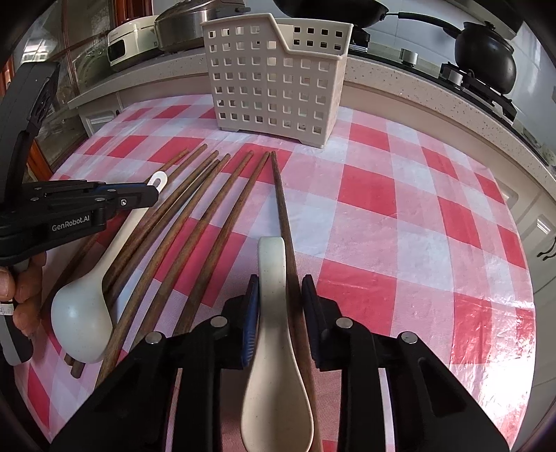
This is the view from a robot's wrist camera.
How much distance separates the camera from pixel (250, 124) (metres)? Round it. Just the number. 0.23
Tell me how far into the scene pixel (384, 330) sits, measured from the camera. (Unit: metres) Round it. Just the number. 0.11
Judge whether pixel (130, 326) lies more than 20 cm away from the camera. No
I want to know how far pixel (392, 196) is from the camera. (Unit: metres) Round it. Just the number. 0.18
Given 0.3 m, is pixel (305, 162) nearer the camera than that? Yes
